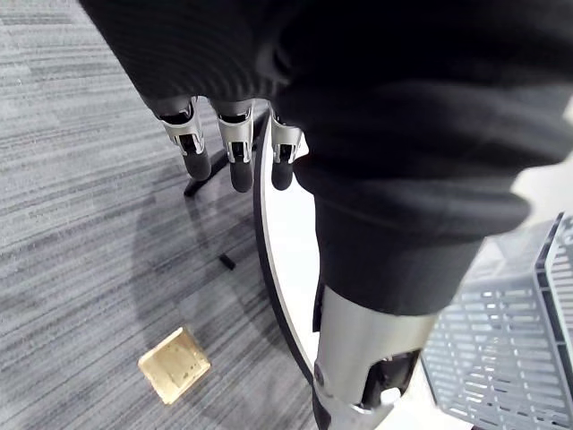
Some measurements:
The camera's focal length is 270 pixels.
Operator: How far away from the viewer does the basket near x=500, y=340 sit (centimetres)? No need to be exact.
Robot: 38
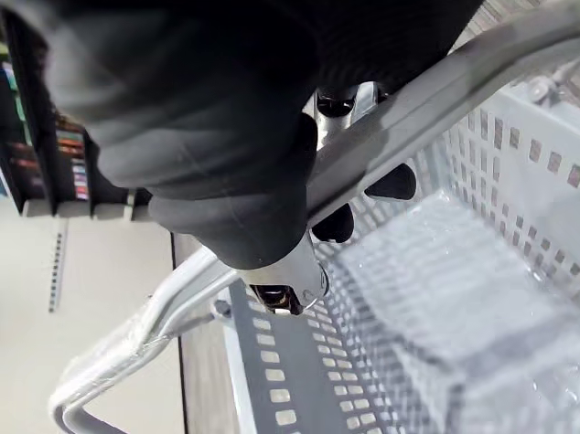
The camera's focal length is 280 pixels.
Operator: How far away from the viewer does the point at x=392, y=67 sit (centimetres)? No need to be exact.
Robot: 8
